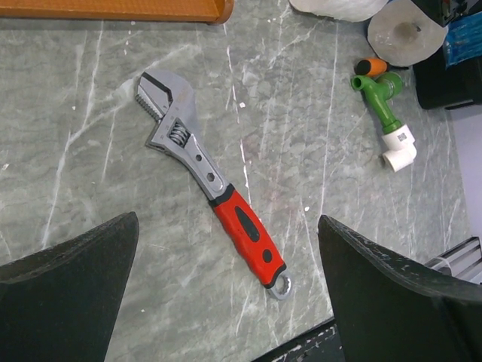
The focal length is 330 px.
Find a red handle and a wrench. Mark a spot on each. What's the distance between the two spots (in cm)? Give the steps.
Red handle: at (244, 228), depth ~ 30.8 cm
Wrench: at (166, 98), depth ~ 27.5 cm
Difference in the image plane ~ 13.2 cm
Depth difference = 30.8 - 27.5 = 3.3 cm
Distance = sqrt(difference in the image plane**2 + depth difference**2) = sqrt(13.2**2 + 3.3**2) = 13.6 cm
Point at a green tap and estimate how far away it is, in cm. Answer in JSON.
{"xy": [381, 90], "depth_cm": 47.4}
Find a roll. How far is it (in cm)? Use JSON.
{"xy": [406, 37], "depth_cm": 48.5}
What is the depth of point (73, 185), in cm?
23.8
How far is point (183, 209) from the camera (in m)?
0.289
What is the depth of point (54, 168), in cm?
23.2
